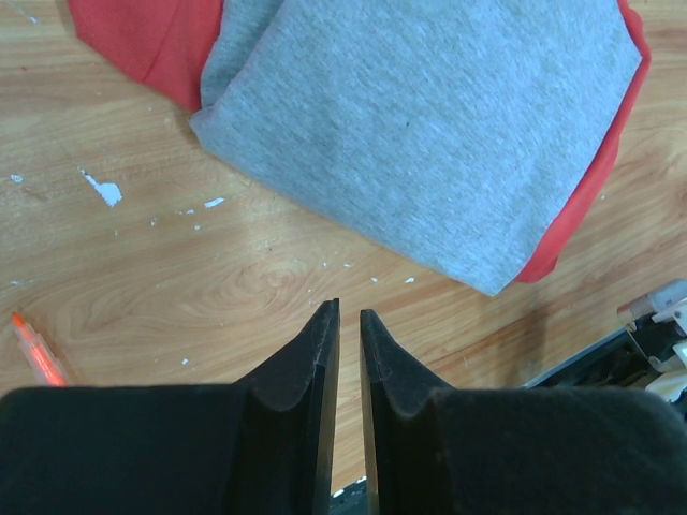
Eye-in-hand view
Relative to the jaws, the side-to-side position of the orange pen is 12.1 centimeters left.
